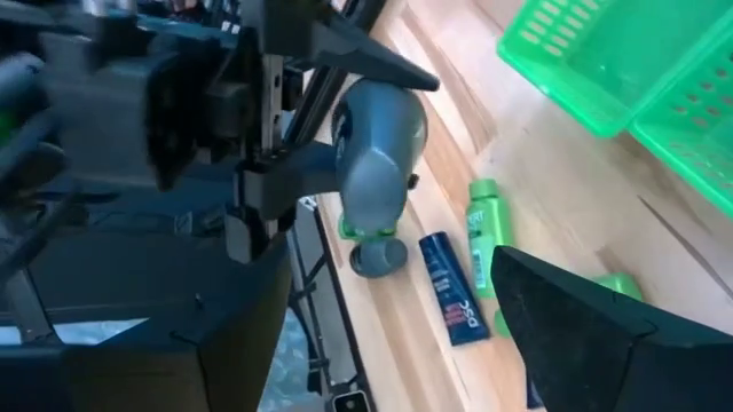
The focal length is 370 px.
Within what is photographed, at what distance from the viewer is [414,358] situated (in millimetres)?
398

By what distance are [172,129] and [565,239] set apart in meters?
0.26

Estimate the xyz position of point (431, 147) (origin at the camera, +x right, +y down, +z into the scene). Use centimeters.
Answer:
(7.3, -6.1, 40.1)

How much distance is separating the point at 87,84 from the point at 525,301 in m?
0.15

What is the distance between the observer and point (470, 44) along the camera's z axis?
0.37 m

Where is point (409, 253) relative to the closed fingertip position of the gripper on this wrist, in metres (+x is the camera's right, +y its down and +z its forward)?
(0.041, 0.037, 0.309)

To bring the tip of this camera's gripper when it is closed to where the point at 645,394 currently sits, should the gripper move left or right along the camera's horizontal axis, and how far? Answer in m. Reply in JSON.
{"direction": "right", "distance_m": 0.033}

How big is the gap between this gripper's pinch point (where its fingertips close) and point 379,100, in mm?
80

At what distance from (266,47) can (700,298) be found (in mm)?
262

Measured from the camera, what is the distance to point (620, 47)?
249 millimetres

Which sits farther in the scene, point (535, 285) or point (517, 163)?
point (517, 163)

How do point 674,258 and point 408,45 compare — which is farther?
point 408,45

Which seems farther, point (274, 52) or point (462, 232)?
point (462, 232)

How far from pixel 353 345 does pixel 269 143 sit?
1.242 ft

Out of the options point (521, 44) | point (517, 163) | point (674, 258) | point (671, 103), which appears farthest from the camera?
point (517, 163)

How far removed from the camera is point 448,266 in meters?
0.34

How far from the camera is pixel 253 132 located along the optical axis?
187mm

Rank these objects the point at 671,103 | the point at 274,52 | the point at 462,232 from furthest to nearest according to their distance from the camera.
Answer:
1. the point at 462,232
2. the point at 671,103
3. the point at 274,52

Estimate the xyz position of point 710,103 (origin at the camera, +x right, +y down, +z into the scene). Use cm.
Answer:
(18.0, -5.2, 19.1)

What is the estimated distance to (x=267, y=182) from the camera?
0.607 ft

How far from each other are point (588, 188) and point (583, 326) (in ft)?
0.74

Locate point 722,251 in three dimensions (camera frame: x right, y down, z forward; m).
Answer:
(0.194, 0.026, 0.200)

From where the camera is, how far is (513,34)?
26.0cm

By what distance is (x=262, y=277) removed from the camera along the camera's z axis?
8.5 centimetres

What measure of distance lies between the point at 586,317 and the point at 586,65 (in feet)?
0.85

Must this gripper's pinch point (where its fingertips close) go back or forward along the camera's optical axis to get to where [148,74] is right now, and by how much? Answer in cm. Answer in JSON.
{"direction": "forward", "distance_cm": 2.1}

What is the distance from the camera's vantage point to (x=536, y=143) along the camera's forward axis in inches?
11.69
